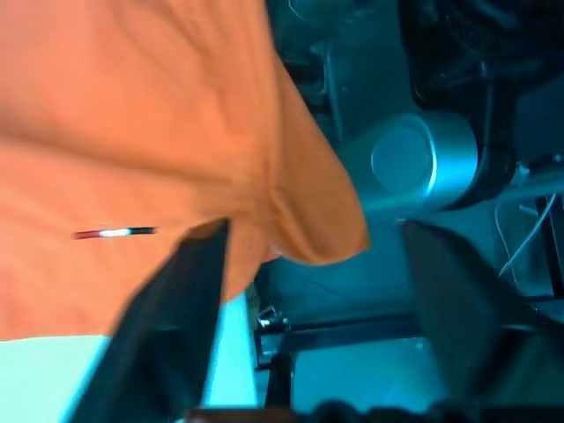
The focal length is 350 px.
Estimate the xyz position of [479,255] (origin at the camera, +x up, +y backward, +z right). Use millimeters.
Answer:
(-10, -80, 46)

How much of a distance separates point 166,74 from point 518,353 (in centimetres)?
16.7

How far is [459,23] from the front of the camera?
0.261 meters

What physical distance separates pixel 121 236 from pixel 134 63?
0.269 feet

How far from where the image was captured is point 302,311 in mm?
897

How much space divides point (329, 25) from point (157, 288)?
46.5 centimetres

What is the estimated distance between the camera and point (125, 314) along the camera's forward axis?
0.069 m

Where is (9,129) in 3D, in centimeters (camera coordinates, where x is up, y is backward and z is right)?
(4.2, -16.8, -13.5)

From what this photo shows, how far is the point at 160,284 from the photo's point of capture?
7.4 cm

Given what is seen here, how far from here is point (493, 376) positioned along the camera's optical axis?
0.226 feet

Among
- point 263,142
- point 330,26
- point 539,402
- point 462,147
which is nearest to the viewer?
point 539,402

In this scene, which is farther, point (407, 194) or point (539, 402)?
point (407, 194)

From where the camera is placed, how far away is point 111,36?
160 mm

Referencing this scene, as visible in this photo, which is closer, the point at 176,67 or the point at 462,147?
the point at 176,67

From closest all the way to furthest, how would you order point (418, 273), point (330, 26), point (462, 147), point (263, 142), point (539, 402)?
point (539, 402), point (418, 273), point (263, 142), point (462, 147), point (330, 26)

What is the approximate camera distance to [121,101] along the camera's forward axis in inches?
6.38

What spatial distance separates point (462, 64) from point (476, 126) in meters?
0.052

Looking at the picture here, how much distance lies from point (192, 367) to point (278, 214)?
0.088m

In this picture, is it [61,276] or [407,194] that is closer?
[61,276]

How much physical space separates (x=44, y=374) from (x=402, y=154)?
28.1 cm

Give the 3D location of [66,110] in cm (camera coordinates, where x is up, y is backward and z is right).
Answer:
(5.0, -16.4, -10.4)

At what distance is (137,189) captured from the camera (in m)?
0.156

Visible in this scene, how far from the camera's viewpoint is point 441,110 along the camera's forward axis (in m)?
0.302
